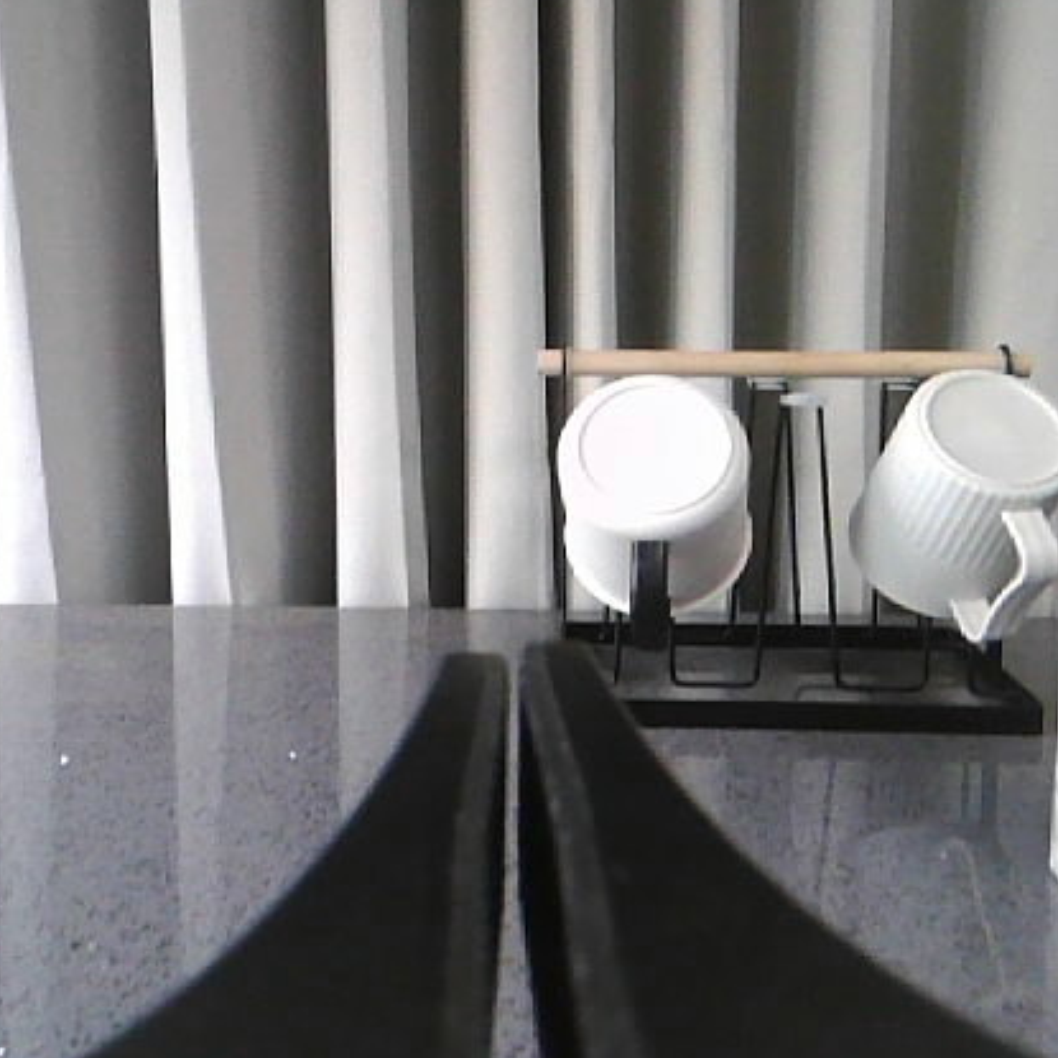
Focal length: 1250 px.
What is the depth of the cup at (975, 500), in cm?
58.2
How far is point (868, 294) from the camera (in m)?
0.739
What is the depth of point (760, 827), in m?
0.491
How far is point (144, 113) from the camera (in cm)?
80.2
